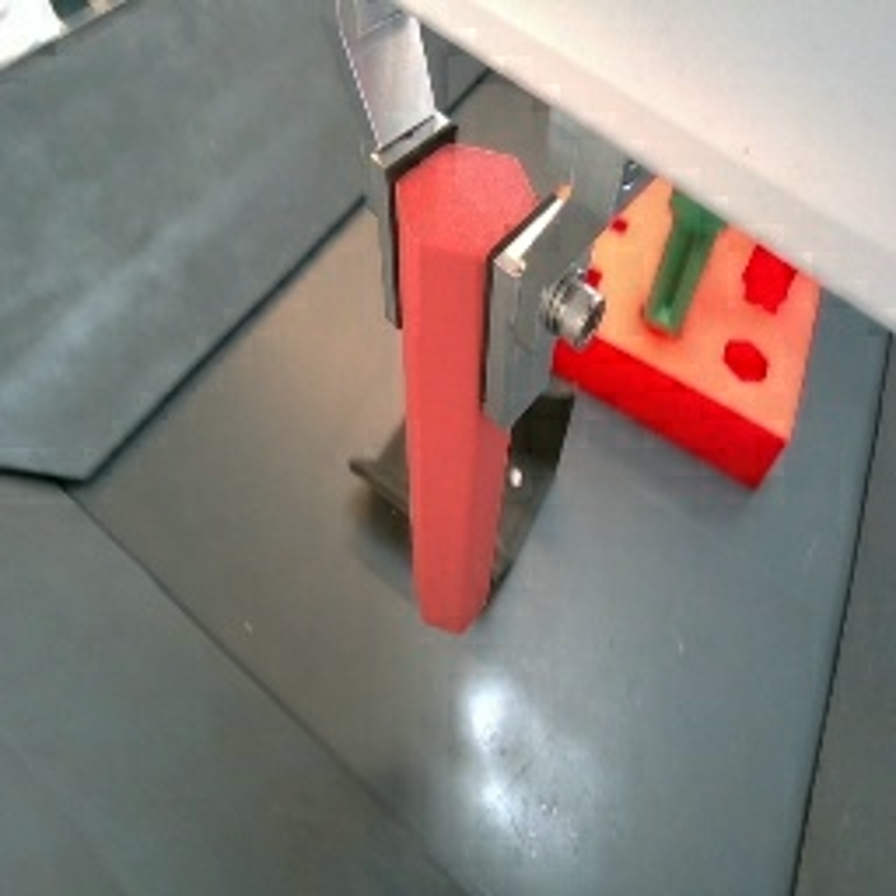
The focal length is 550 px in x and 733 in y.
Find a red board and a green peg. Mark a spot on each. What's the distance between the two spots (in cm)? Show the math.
Red board: at (726, 390), depth ≈ 40.3 cm
Green peg: at (694, 229), depth ≈ 36.9 cm
Difference across the image ≈ 8.9 cm
Depth difference = 40.3 - 36.9 = 3.4 cm
Straight-line distance = sqrt(difference across the image^2 + depth difference^2) = sqrt(8.9^2 + 3.4^2) = 9.5 cm
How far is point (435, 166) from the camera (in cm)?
13.1
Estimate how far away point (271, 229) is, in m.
0.508
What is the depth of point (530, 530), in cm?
40.3
